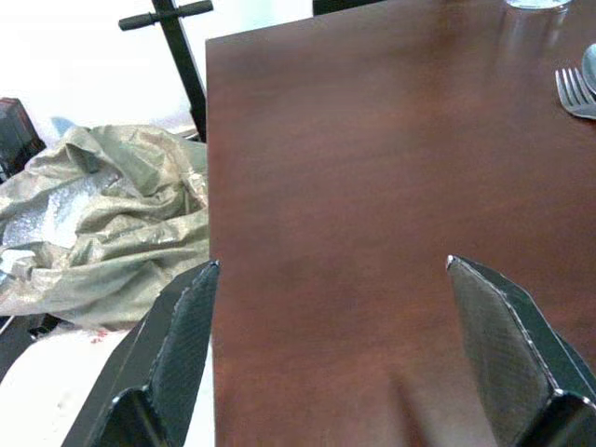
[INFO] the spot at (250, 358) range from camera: 0.180 m
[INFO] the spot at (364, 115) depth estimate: 0.325 m
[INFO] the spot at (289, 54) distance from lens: 0.448 m
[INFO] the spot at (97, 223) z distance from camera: 0.714 m
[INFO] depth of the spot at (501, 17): 0.429 m
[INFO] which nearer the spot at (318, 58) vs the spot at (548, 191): the spot at (548, 191)
